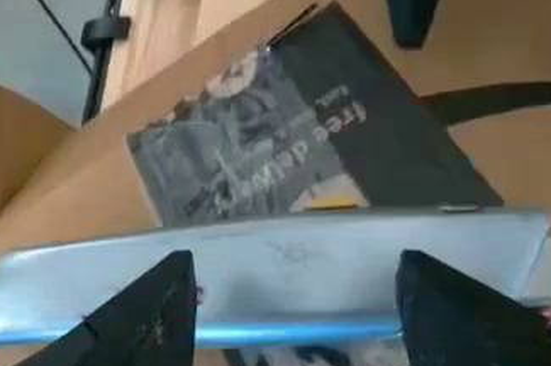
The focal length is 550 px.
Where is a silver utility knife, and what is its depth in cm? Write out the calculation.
Location: (258, 287)
Edge pixels: (278, 217), (286, 342)
Size in the image = √((286 - 278)² + (342 - 217)²) = 125 px
Physical size ≈ 3.0 cm
Distance = focal length × physical size / size in the image = 550 × 3.0 / 125 = 13.2 cm
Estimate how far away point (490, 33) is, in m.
0.148
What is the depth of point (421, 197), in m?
0.139
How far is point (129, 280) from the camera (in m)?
0.141
